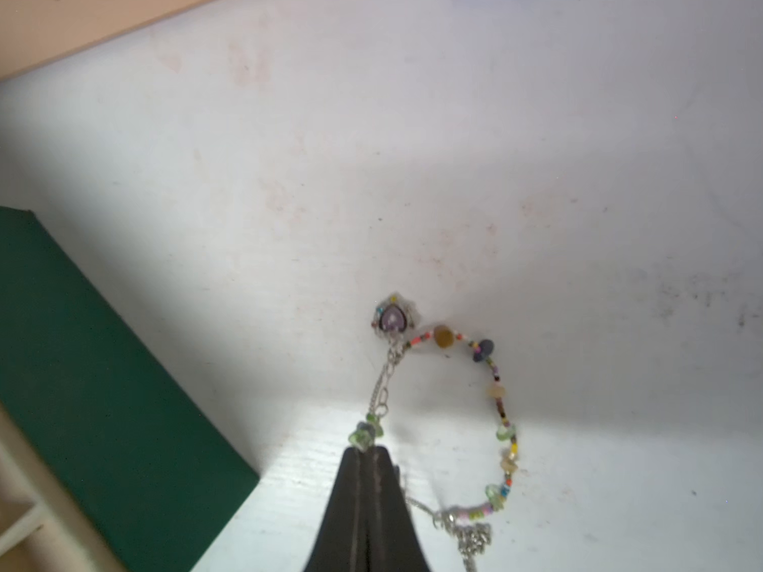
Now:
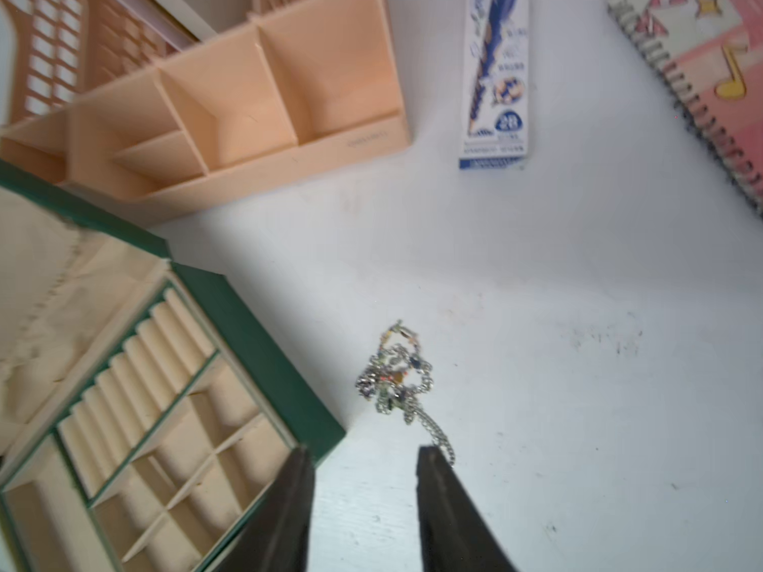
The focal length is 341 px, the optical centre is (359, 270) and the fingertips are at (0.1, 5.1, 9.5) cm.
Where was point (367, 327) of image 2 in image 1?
[291, 294]
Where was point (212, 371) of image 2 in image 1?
out of view
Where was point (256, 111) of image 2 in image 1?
out of view
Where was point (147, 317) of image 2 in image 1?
out of view
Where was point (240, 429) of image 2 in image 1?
[30, 512]
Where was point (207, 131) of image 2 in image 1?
out of view
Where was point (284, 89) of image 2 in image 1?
out of view
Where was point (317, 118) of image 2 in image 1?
out of view
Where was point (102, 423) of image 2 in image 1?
out of view
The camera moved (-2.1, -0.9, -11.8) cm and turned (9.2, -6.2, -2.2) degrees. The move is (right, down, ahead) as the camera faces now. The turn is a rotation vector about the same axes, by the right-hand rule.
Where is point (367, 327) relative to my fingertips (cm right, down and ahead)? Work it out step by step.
Same point in image 1: (291, 294)
Lens distortion: small
Corrected for the turn = (291, 294) rotated by (-9.2, 6.2, 2.2) degrees = (326, 347)
Parallax in x = 326 - 367 = -41 px
Pixels from centre = 326 - 359 = -33 px
Depth = (focal length * move right - pixels from centre * move ahead) / parallax = (341 * (-2.1) - (-33) * (-11.8)) / (-41) = (-716.1 - 389.4) / (-41) = -1105.5 / (-41) = 27.0 cm
Right of the camera: about 0.7 cm
Down from the camera: about 4.1 cm
Offset = (right, down, depth) - fingertips = (0.7, 4.1, 27.0) - (0.1, 5.1, 9.5) = (0.6, -1.0, 17.5) cm
Between the fingers? no
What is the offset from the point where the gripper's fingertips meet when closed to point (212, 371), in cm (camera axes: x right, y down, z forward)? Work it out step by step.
Same point in image 1: out of view, so can't triangulate
Estimated depth: about 23.3 cm
Right of the camera: about -10.1 cm
Down from the camera: about 6.5 cm
Offset = (right, down, depth) - fingertips = (-10.1, 6.5, 23.3) - (0.1, 5.1, 9.5) = (-10.2, 1.4, 13.8) cm
Between the fingers? no
